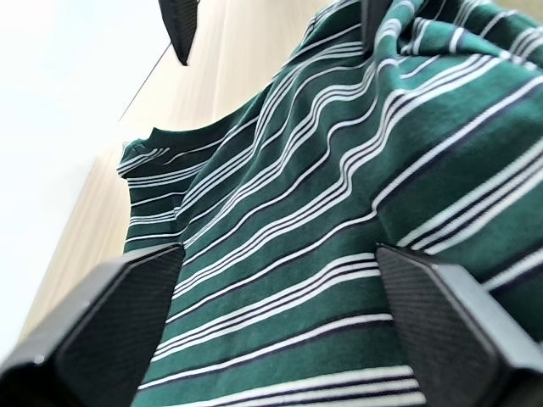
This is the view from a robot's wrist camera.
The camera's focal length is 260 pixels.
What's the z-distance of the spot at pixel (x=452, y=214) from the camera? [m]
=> 0.084 m
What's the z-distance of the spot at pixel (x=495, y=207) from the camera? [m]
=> 0.078 m
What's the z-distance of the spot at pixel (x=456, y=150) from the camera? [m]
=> 0.085 m
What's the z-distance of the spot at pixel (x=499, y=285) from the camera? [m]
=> 0.066 m
